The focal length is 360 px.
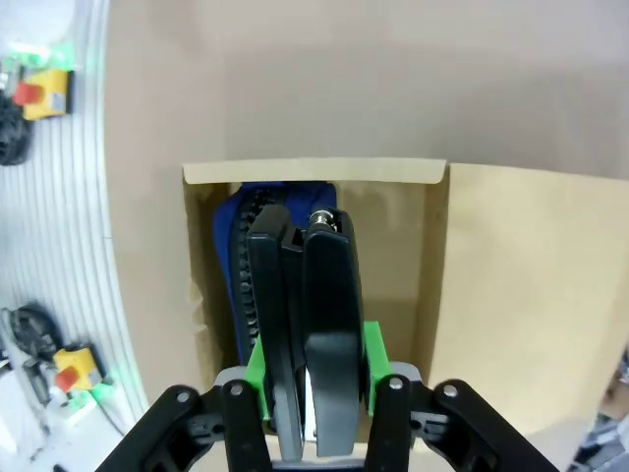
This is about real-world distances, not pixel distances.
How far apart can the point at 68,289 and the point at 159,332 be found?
0.335 metres

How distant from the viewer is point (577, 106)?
0.825 feet

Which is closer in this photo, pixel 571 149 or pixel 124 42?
pixel 571 149

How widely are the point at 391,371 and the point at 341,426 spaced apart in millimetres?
37

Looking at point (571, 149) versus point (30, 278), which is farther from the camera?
point (30, 278)

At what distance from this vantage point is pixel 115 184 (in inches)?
13.41

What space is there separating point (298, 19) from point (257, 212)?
187 mm

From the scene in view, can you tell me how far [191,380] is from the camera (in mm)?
385

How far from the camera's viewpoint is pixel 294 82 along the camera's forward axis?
29.1 centimetres

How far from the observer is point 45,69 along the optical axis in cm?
41.7

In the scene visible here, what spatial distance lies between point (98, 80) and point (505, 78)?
21.98 inches

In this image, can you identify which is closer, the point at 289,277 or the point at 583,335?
the point at 289,277

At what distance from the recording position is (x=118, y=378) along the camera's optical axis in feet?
1.905

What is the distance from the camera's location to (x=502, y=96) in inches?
10.41

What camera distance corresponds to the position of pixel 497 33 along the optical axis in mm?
250

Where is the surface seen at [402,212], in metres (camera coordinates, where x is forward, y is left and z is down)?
(0.304, -0.076, -0.027)

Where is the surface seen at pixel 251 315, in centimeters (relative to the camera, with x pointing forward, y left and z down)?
(22.9, 4.2, 4.7)

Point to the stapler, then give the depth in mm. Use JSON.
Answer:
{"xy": [329, 324], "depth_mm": 108}
